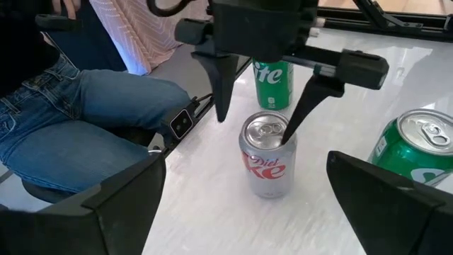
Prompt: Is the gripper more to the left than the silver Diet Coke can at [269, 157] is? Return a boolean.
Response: true

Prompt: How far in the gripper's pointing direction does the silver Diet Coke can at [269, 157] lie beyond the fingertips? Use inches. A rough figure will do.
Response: About 5 in along the axis.

